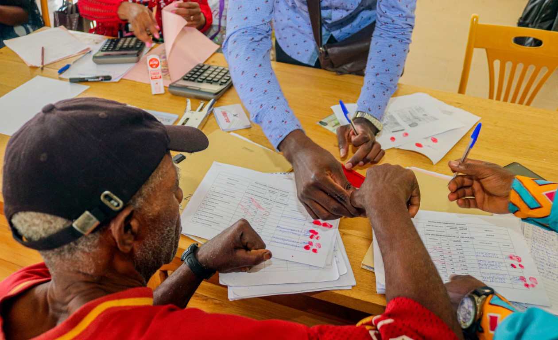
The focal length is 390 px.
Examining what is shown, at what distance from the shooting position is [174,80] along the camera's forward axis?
163 cm

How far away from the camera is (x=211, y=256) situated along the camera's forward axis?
38.4 inches

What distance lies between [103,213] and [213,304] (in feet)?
2.58

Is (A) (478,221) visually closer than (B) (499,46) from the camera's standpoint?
Yes

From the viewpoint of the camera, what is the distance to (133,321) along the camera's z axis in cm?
65

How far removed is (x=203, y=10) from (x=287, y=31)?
69cm

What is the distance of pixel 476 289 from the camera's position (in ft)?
2.87

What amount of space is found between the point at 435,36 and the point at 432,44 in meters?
0.17

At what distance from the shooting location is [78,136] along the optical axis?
0.65 metres

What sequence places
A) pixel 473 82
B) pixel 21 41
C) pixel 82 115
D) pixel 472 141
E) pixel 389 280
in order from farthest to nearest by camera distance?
1. pixel 473 82
2. pixel 21 41
3. pixel 472 141
4. pixel 389 280
5. pixel 82 115

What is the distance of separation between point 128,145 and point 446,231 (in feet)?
2.66

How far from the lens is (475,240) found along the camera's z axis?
3.30 feet

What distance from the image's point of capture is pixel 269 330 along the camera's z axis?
663 millimetres

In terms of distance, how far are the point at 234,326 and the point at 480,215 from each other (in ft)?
2.53

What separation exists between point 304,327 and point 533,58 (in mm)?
1559

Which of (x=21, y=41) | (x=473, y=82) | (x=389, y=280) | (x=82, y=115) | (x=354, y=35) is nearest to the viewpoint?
(x=82, y=115)

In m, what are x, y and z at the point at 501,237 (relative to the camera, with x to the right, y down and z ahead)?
(0.58, 0.17, 1.01)

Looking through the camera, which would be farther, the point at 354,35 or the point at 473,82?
the point at 473,82

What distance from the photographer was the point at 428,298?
0.75 meters

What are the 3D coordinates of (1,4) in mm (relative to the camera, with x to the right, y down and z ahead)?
(-1575, -943, 2211)

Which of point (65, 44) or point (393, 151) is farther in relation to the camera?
point (65, 44)

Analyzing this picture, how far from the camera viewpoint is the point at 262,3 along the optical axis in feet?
4.41

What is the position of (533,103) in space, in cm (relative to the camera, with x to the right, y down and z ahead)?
(194, -50, 296)
